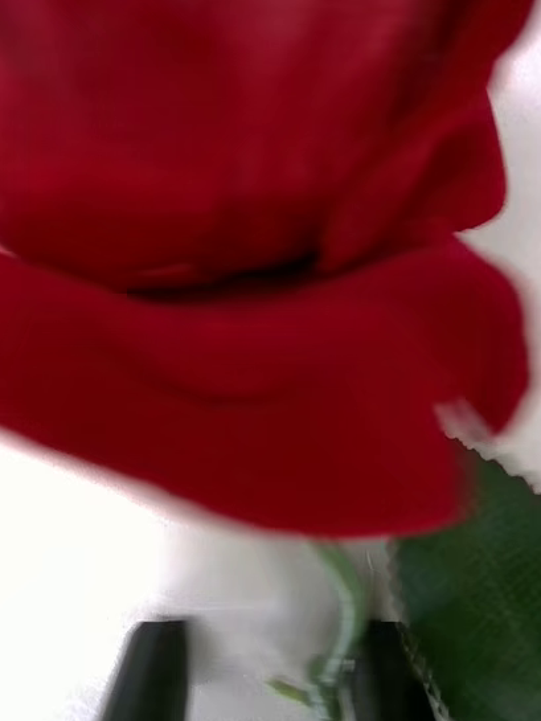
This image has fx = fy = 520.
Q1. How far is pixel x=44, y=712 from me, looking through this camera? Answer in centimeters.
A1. Approx. 11.2cm.

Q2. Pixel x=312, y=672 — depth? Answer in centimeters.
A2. Approx. 10.6cm.

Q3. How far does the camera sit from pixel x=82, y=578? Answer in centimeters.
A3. Approx. 10.7cm.

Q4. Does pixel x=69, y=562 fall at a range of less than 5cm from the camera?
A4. No.

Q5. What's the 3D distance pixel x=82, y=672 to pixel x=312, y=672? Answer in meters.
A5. Approx. 0.050m.

